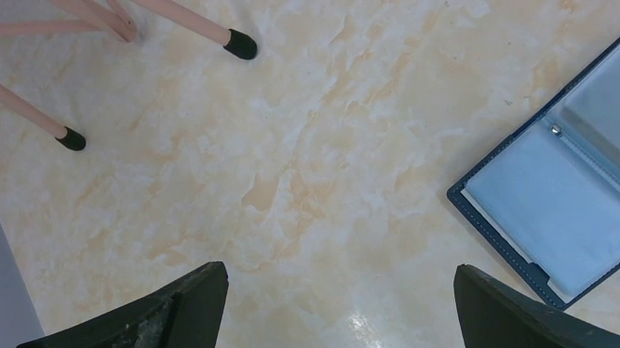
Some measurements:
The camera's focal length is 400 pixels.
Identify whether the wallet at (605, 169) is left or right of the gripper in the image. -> Right
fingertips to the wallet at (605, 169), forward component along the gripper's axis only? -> 97 millimetres
